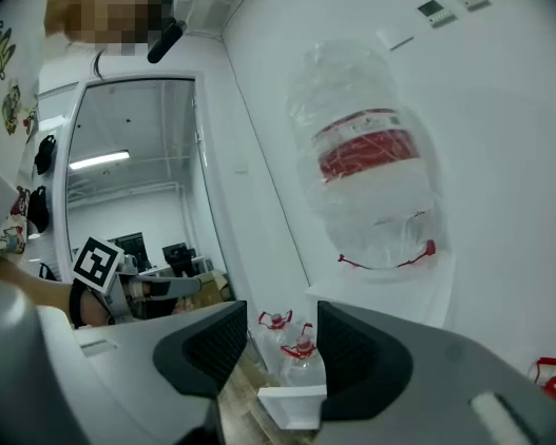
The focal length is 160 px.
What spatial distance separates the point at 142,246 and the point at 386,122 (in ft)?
16.31

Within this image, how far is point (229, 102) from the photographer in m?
1.04

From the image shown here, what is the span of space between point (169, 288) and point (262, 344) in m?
0.91

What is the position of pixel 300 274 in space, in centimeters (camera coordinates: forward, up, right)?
(80.7, -27.5, 11.6)

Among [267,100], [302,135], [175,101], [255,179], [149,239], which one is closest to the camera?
[302,135]

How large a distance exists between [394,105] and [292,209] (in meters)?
0.58

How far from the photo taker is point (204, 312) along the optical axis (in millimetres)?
73

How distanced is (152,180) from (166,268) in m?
2.38

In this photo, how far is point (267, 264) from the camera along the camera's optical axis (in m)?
0.99

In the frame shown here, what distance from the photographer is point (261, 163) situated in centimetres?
89.9

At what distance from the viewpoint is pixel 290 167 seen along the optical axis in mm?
706

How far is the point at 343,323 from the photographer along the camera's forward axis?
0.06 m

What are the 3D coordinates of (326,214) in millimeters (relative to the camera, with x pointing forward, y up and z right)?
(316, 16, 99)

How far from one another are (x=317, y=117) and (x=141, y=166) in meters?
4.50

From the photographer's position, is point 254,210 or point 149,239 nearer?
point 254,210

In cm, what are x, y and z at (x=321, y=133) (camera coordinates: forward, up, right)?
(26.1, 16.2, 7.8)

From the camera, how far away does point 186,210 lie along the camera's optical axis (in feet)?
13.35

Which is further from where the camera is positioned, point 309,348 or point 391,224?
point 309,348

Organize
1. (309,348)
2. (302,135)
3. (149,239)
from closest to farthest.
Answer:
(302,135) → (309,348) → (149,239)

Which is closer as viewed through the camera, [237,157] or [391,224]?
[391,224]

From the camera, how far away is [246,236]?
966mm

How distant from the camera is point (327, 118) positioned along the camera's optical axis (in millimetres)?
245

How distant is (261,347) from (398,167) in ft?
3.73
